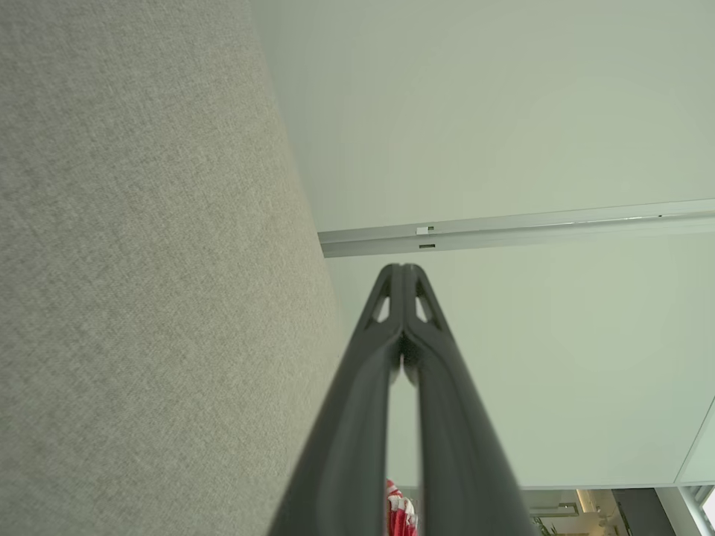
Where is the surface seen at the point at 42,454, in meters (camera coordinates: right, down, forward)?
(-0.117, 0.069, 0.139)

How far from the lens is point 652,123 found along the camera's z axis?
1.834 feet

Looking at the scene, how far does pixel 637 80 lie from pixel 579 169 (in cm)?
16.3

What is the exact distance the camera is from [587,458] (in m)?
1.06

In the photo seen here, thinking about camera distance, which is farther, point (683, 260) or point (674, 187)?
point (683, 260)

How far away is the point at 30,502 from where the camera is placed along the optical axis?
0.442ft

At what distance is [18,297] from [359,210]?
646 millimetres

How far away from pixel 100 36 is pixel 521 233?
0.72 meters

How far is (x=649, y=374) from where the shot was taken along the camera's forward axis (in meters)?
0.85

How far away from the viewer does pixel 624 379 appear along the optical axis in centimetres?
87.7

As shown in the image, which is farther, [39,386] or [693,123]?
[693,123]

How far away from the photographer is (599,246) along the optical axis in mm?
695

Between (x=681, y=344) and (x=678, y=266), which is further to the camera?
(x=681, y=344)

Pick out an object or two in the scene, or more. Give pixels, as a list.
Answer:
- garment (401, 513)

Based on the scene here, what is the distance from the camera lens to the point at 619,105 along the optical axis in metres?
0.56

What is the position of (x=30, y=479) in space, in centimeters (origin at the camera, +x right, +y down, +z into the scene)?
(-11.8, 7.7, 13.5)

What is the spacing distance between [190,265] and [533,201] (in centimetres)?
65.6

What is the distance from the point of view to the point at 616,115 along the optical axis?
22.22 inches
